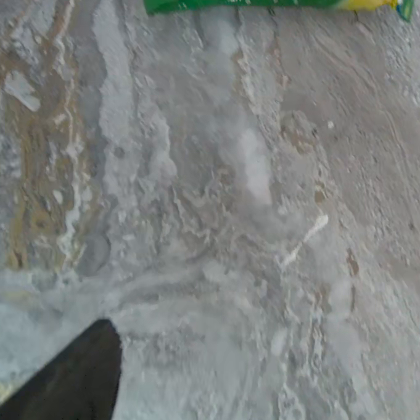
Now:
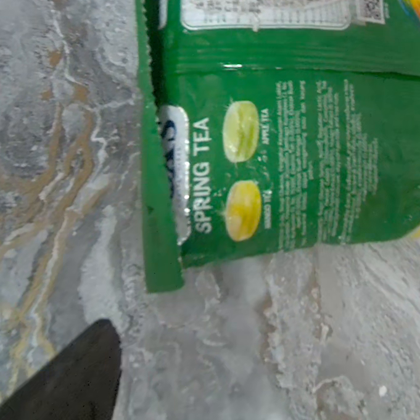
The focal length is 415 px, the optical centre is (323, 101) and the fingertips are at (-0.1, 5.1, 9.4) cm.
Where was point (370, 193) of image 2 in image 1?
out of view
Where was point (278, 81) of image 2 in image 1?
out of view
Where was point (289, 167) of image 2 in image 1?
out of view
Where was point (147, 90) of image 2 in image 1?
out of view
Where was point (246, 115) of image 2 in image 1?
out of view
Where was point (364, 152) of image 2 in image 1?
out of view
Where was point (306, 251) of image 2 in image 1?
[268, 19]
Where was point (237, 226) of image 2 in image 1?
out of view
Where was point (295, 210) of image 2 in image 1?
out of view
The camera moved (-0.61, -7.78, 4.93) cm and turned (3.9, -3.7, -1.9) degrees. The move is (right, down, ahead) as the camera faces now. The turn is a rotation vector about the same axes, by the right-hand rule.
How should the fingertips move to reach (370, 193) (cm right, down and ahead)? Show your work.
Match in image 1: out of view, so can't triangulate
Depth ≈ 14.3 cm
Right of the camera ≈ 1.6 cm
Down from the camera ≈ 2.9 cm
From the fingertips = (right, down, depth) - fingertips = (1.6, 2.9, 14.3) - (-0.1, 5.1, 9.4) = (1.7, -2.2, 4.9) cm
Would closing now pinch that exact spot? no
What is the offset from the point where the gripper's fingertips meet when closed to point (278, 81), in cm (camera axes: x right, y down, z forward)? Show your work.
Match in image 1: out of view, so can't triangulate
Depth ≈ 13.9 cm
Right of the camera = (x - centre x) × depth / focal length = (278 - 323) × 13.9 / 415 = -1.5 cm
Down from the camera = (y - centre y) × depth / focal length = (81 - 101) × 13.9 / 415 = -0.7 cm
From the fingertips = (right, down, depth) - fingertips = (-1.5, -0.7, 13.9) - (-0.1, 5.1, 9.4) = (-1.4, -5.8, 4.5) cm
Would closing now pinch that exact spot? no
